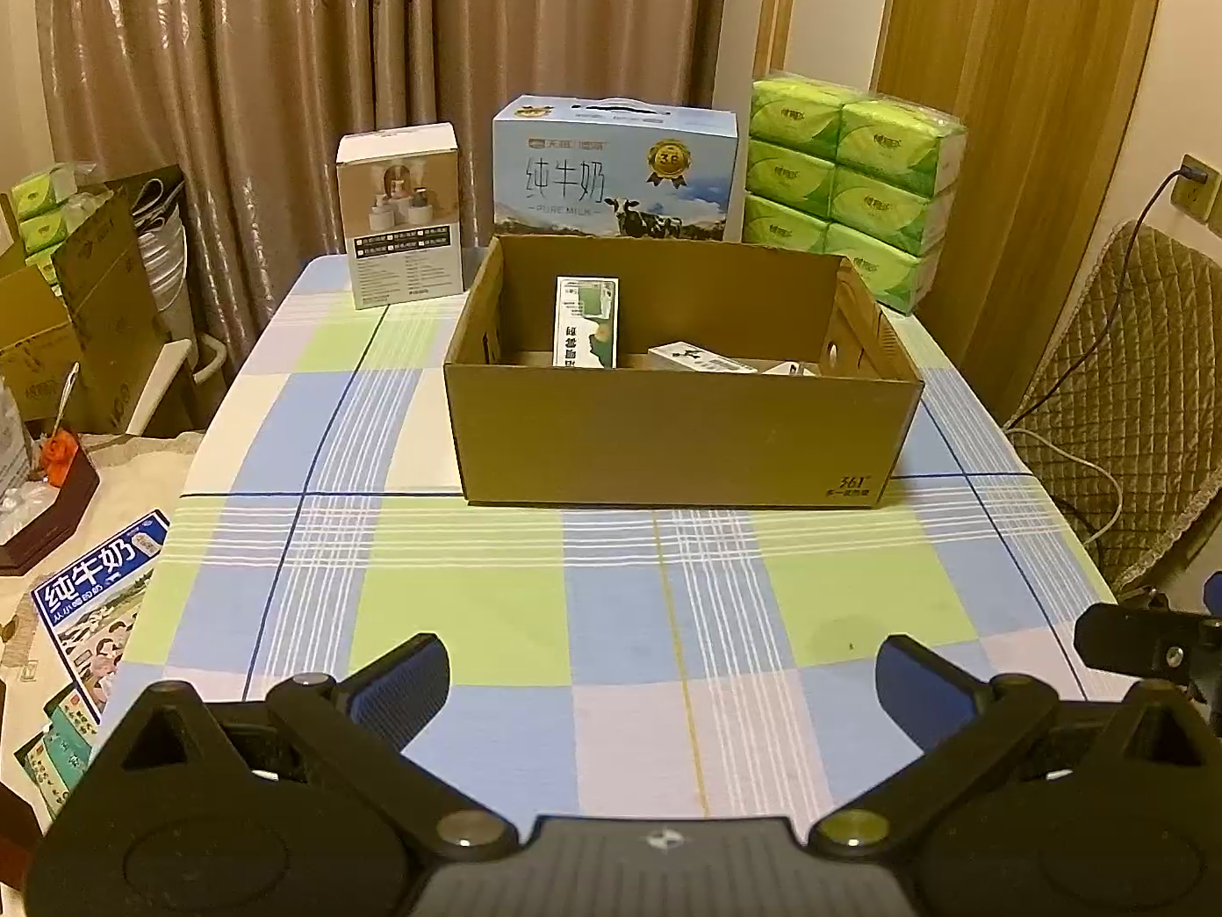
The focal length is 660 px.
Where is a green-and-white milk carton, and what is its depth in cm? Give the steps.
Position in the image: (585, 323)
Endpoints: (554, 321), (617, 323)
Span in the image = √((617 − 554)² + (323 − 321)²) = 63 px
Actual span ≈ 5.5 cm
Depth = focal length × actual span ÷ span in the image = 660 × 5.5 ÷ 63 = 57.6 cm
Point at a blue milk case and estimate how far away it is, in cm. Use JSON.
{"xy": [614, 174], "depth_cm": 65.8}
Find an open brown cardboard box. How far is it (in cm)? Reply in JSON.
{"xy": [682, 442], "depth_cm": 45.5}
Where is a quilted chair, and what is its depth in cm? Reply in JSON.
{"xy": [1156, 415], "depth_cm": 75.9}
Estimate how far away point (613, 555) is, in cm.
46.6
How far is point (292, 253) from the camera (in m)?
1.46
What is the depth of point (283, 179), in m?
1.32
